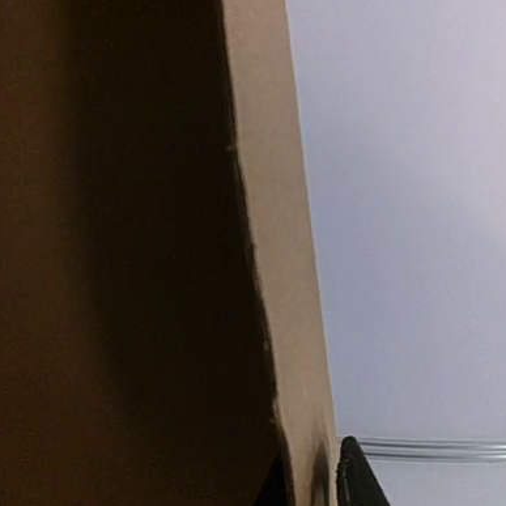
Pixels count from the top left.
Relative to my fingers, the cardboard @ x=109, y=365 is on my left.
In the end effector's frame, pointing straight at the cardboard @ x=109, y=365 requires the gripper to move down.
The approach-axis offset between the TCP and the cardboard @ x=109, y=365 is 5.0 cm.
